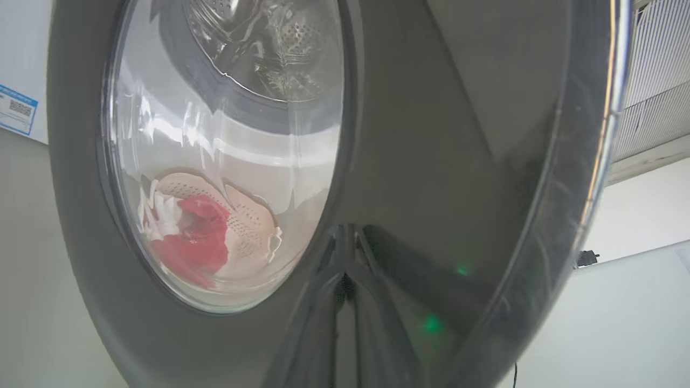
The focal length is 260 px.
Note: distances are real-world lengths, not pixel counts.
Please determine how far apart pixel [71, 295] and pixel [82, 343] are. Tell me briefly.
Just about 87 millimetres.
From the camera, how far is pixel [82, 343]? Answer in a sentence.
Its depth is about 431 millimetres.
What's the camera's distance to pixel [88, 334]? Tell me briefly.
Maybe 442 millimetres.
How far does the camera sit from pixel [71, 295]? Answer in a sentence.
It's roughly 444 millimetres from the lens.
